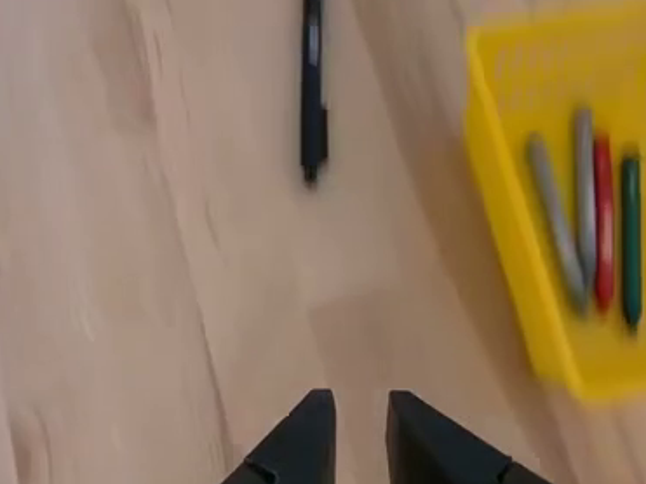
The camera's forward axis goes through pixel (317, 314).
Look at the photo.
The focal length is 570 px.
[request] Estimate the red crayon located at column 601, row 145's position minus the fingertip point, component-wise along the camera axes x right, y down, z forward, in m.
[reply] (0.125, -0.098, 0.156)
